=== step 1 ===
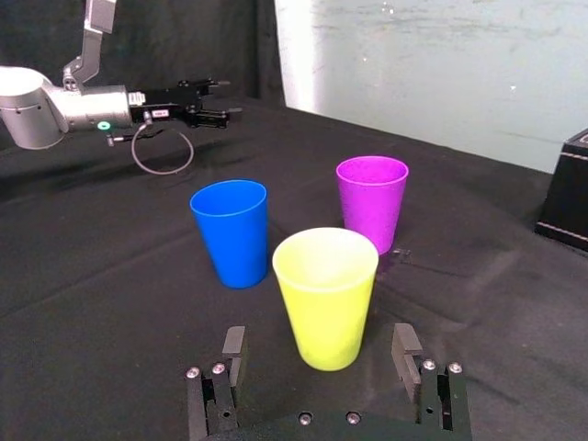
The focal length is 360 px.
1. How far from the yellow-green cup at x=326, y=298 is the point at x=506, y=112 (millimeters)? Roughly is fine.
Roughly 725 millimetres
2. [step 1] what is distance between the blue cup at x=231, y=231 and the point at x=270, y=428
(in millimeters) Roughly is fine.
Roughly 178 millimetres
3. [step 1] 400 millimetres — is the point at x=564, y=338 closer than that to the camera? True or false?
True
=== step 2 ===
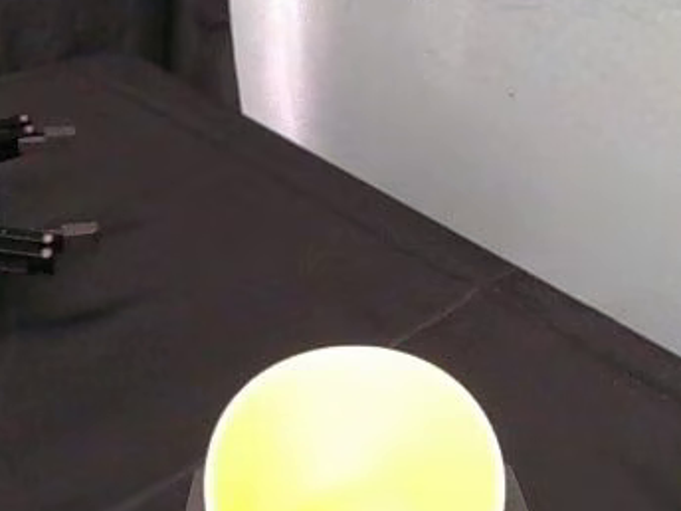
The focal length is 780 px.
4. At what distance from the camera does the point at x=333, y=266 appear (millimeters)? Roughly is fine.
Roughly 553 millimetres
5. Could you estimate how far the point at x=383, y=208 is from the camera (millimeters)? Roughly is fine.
Roughly 622 millimetres
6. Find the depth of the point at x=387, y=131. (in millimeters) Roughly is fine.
Roughly 1024 millimetres
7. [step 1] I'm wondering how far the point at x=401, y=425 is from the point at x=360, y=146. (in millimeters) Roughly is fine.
Roughly 528 millimetres
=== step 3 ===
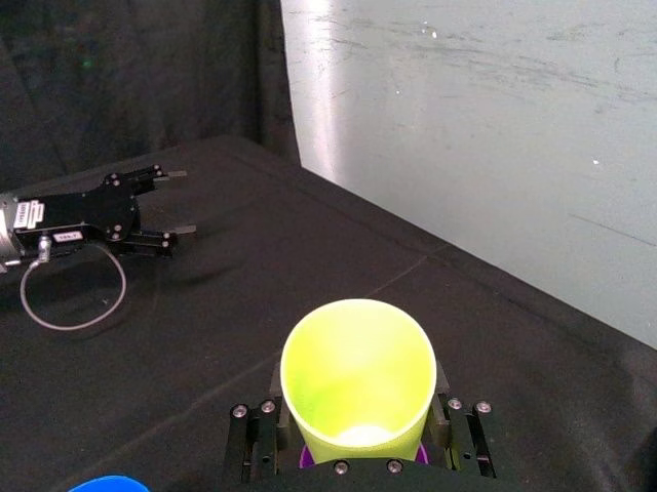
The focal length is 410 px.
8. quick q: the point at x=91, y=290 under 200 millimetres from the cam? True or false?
False
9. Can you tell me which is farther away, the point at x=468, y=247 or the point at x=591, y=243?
The point at x=468, y=247
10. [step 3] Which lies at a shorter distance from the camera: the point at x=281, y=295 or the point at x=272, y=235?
The point at x=281, y=295
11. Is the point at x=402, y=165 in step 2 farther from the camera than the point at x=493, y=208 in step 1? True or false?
True
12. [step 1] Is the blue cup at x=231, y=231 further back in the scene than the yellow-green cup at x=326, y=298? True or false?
True
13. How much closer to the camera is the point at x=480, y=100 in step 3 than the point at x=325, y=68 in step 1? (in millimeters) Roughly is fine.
413 millimetres
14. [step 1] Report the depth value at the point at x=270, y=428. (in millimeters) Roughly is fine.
Roughly 118 millimetres
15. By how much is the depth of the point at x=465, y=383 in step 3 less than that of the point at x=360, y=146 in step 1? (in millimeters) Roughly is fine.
273 millimetres
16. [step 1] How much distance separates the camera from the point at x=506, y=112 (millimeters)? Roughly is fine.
Roughly 730 millimetres
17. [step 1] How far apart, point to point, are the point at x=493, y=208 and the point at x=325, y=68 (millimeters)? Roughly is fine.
Roughly 835 millimetres
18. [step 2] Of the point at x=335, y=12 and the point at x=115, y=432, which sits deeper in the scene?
The point at x=335, y=12
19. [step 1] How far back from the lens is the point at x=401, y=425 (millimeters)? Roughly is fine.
Roughly 118 millimetres
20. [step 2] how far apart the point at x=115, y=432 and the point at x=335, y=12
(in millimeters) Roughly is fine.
Roughly 740 millimetres
